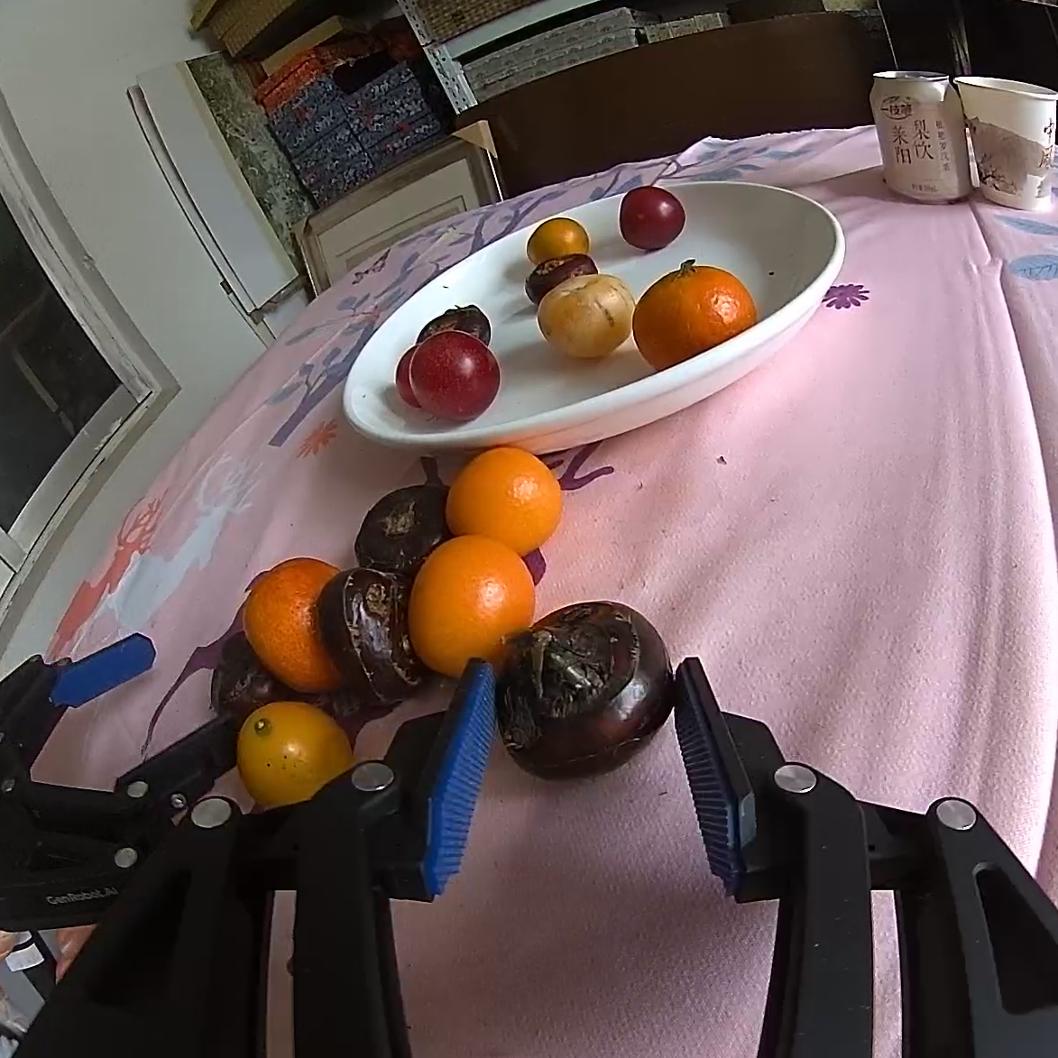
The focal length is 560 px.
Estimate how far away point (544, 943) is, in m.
0.102
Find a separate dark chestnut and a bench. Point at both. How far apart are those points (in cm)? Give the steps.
Separate dark chestnut: pixel (584, 690), depth ≈ 11.2 cm
Bench: pixel (989, 505), depth ≈ 12.9 cm
Difference in the image plane ≈ 12.3 cm
Depth difference = 12.9 - 11.2 = 1.7 cm
Distance = √(difference in the image plane² + depth difference²) = √(12.3² + 1.7²) = 12.4 cm
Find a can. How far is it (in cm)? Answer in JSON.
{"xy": [922, 140], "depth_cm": 23.5}
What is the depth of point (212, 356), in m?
1.146
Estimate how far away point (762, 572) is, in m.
0.149
